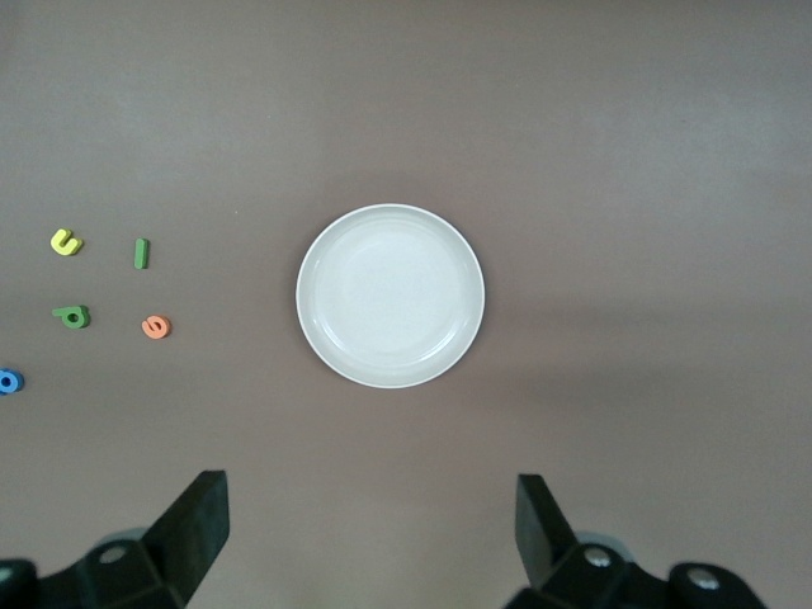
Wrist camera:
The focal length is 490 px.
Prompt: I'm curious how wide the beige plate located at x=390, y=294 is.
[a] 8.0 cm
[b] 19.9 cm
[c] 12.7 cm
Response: b

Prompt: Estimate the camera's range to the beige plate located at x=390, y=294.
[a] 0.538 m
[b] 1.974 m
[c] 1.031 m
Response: a

